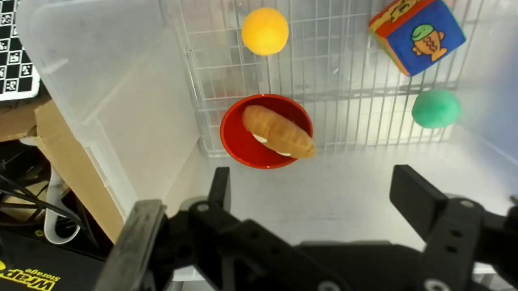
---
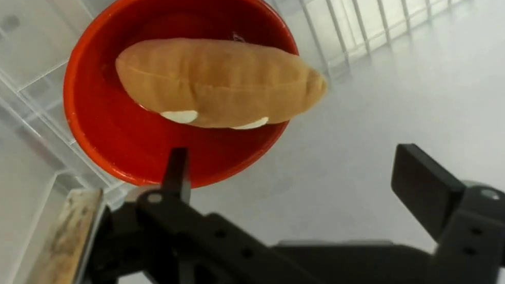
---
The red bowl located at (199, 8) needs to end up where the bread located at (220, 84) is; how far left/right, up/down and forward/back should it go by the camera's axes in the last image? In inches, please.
right by 0.6 inches, down by 2.1 inches and back by 1.1 inches

